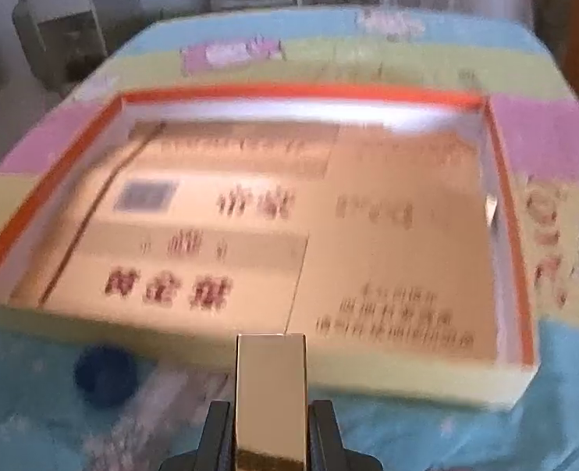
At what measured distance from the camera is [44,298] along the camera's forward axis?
0.260 meters

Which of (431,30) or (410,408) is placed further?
(431,30)

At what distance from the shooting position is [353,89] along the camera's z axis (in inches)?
13.63

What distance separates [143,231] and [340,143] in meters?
0.151

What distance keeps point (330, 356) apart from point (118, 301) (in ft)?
0.426

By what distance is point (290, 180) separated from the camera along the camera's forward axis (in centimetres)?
30.8

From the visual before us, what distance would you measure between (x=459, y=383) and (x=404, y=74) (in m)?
0.332

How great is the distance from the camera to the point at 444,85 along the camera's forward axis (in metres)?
0.414

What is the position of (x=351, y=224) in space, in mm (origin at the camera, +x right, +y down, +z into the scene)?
(35, -6, 275)

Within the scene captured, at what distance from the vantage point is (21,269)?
0.278 m

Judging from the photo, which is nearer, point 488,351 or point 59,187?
point 488,351

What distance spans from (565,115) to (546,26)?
126.6 cm

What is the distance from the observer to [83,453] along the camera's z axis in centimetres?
19.0

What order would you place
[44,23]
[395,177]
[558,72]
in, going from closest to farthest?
1. [395,177]
2. [558,72]
3. [44,23]

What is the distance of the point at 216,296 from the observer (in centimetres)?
24.8

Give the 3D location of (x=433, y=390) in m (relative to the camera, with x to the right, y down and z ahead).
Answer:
(0.060, 0.063, 0.187)

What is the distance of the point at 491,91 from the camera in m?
0.405
